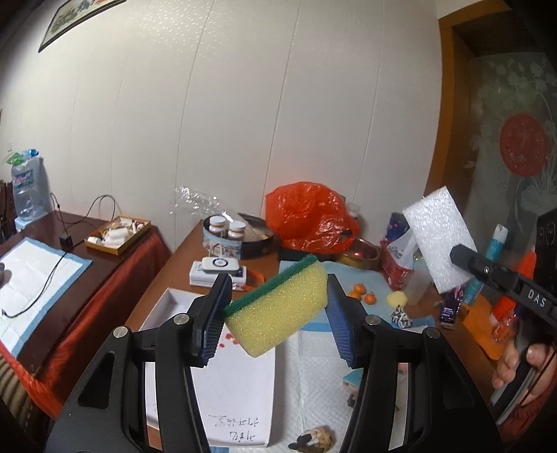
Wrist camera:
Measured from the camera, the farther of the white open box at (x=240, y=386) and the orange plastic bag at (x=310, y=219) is the orange plastic bag.
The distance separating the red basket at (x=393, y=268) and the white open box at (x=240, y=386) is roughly 60 centimetres.
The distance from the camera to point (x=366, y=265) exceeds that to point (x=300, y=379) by 37 centimetres.
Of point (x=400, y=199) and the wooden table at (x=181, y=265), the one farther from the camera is point (x=400, y=199).
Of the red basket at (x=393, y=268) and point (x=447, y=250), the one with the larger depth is the red basket at (x=393, y=268).
